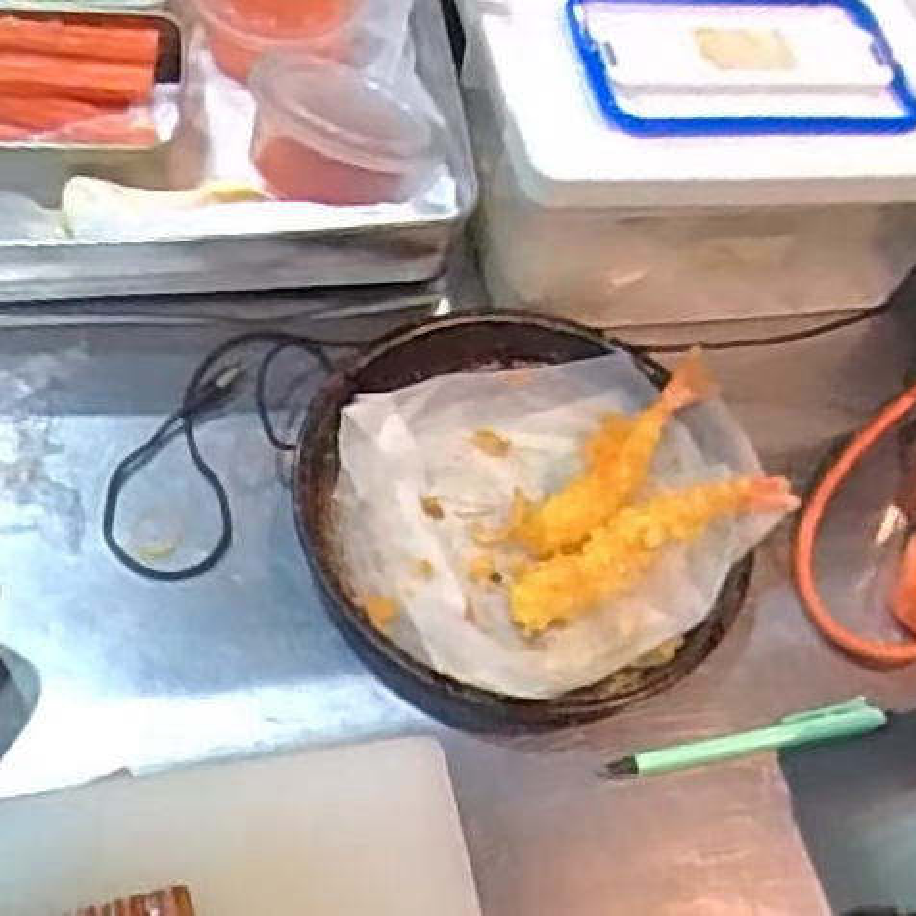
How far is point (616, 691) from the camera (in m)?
0.578
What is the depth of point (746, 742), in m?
0.565
